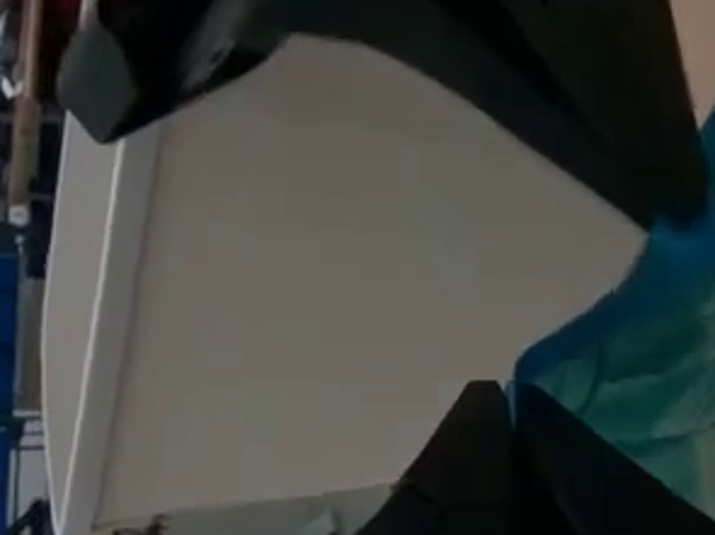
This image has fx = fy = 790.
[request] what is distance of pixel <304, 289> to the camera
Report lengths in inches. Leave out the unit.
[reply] 10.9
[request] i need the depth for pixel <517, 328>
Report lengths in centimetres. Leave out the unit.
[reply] 31.4
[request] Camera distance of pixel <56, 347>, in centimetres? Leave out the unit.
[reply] 39.7
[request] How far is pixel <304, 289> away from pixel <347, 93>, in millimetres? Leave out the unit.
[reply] 69
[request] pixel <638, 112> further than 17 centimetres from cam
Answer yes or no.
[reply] no
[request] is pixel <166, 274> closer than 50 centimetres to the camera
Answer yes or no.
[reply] yes
